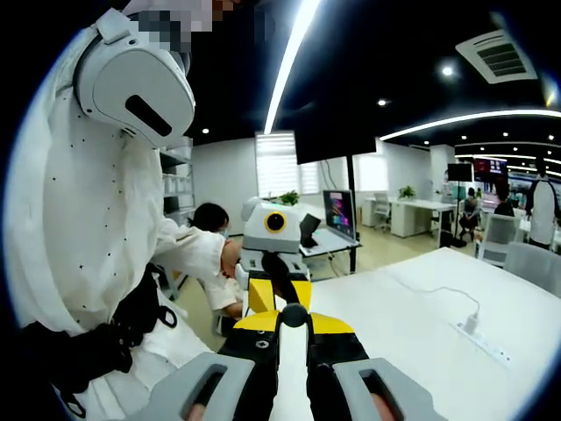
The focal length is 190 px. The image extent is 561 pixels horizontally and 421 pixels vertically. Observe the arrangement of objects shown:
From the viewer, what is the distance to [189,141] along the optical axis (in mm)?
2360

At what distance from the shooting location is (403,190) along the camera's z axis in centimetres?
364.8

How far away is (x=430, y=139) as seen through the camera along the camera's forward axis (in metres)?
4.22

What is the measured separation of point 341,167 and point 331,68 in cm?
276.5

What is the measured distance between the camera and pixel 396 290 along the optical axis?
575 millimetres

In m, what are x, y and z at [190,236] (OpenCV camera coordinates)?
(-0.197, 0.026, 0.336)

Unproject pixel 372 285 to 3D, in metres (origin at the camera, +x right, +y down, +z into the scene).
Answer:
(0.324, 0.239, 0.638)

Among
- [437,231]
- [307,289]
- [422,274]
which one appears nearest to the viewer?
[307,289]

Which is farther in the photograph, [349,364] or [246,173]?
[246,173]

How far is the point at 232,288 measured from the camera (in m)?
0.82

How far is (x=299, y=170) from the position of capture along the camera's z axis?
15.003 feet

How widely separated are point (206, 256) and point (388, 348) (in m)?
0.47

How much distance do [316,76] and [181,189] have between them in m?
2.70

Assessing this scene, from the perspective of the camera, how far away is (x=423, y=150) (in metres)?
4.81

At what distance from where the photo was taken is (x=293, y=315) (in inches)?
4.46

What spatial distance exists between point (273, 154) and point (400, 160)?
3820 millimetres

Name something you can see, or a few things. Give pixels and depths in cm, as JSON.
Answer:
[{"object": "dark rubber stopper", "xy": [293, 313], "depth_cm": 11.4}]

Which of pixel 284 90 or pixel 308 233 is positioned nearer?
pixel 308 233
